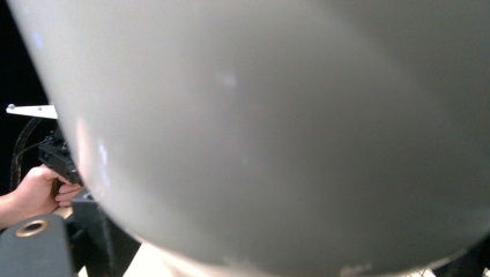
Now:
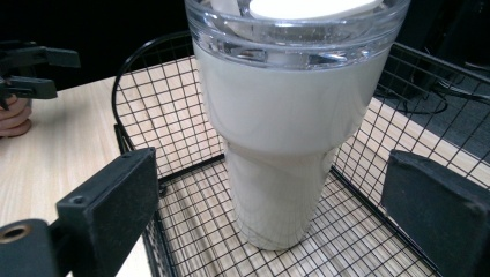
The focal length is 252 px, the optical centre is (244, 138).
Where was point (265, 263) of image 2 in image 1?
out of view
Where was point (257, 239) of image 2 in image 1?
out of view
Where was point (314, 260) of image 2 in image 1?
out of view
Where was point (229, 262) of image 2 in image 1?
out of view
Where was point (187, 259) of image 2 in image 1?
out of view
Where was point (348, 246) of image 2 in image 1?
out of view
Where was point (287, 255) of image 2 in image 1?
out of view
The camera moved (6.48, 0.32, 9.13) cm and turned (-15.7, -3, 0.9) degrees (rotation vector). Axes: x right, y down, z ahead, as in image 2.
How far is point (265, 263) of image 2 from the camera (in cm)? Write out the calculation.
In image 1: out of view, so can't triangulate
Depth ≈ 22.6 cm
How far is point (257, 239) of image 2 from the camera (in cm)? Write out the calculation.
In image 1: out of view, so can't triangulate
Depth ≈ 21.9 cm
